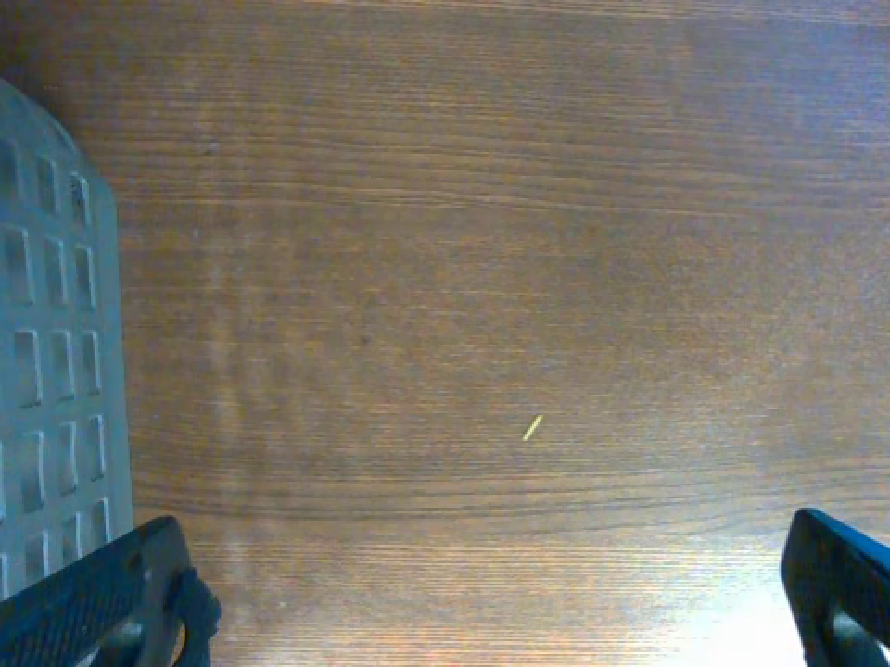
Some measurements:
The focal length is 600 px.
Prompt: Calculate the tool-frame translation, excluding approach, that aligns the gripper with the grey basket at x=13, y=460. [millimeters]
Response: left by 174mm / down by 64mm

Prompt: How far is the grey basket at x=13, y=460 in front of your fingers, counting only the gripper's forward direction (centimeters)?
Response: 10.3cm

